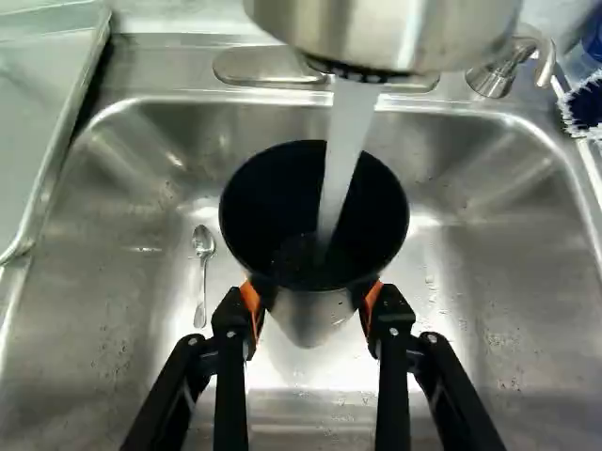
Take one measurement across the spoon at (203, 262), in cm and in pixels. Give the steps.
Real size ≈ 16.9 cm
Edge pixels: (203, 225), (203, 326)
Size in the image = 326 - 225 = 101 px
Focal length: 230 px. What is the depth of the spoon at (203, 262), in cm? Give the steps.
Depth = focal length * real size / size in the image = 230 * 16.9 / 101 = 38.5 cm
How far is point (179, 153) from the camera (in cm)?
31.3
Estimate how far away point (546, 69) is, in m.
0.18
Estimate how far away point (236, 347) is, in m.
0.12
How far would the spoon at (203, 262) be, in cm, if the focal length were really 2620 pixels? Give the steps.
Depth = focal length * real size / size in the image = 2620 * 16.9 / 101 = 438.4 cm
